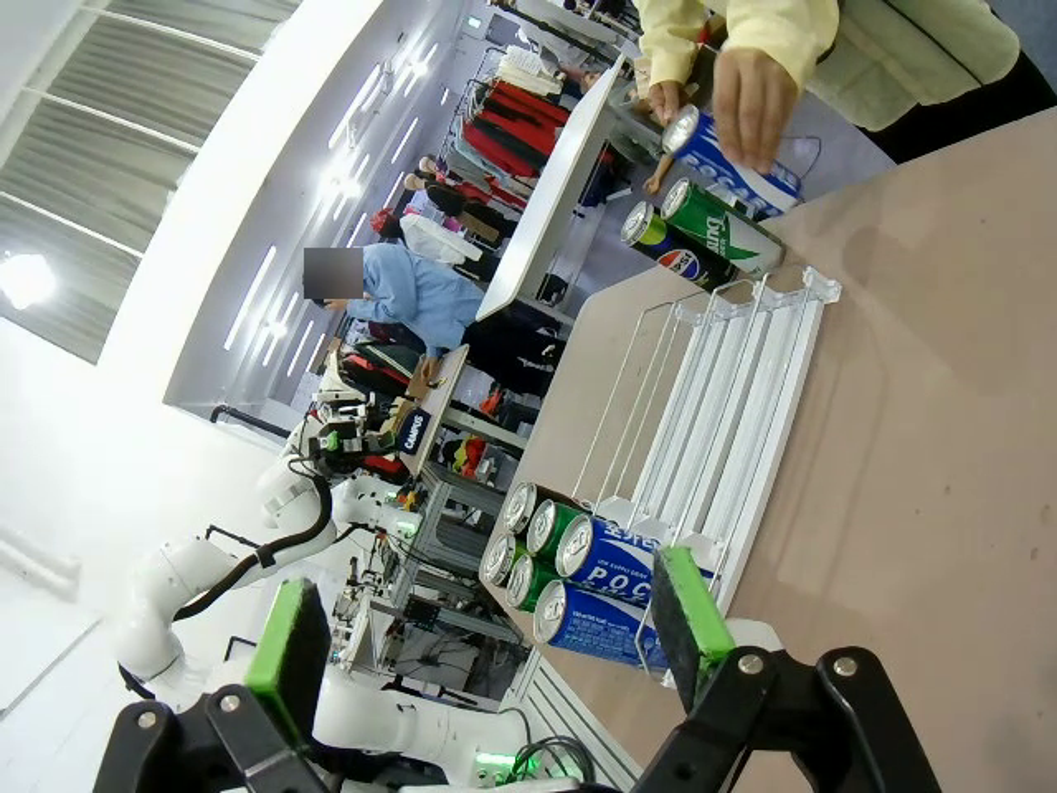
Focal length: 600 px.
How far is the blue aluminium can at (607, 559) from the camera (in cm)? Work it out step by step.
Real size ≈ 5.3 cm
Endpoints: (597, 590), (619, 528)
Apparent size = sqrt((619 - 597)^2 + (590 - 528)^2) = 66 px
Depth = focal length * real size / apparent size = 600 * 5.3 / 66 = 48.2 cm
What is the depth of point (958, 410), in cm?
33.1
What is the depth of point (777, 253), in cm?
58.9
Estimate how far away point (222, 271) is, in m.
3.767
